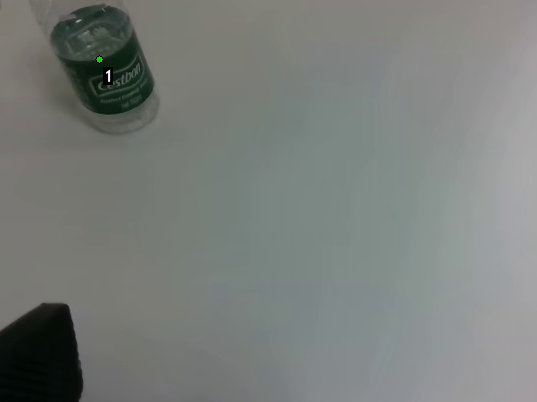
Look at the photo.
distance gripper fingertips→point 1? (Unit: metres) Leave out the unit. 0.31
